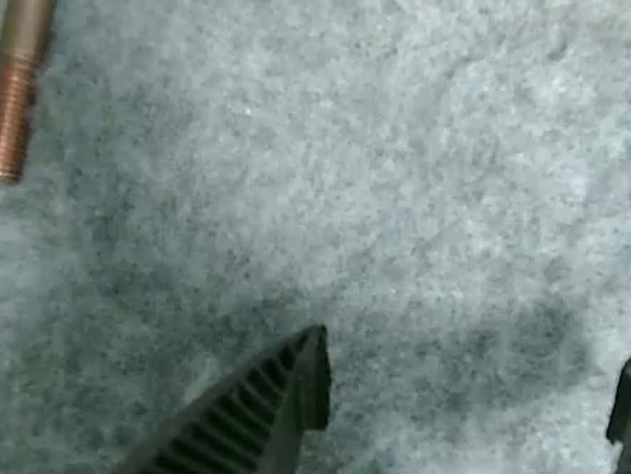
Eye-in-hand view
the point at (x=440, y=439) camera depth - 132 millimeters.
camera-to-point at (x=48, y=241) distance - 153 millimeters.
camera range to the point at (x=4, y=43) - 152 millimeters.
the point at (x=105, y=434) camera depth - 145 millimeters.
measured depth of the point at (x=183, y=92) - 150 millimeters.
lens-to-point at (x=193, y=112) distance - 149 millimeters.
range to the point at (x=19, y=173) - 155 millimeters.
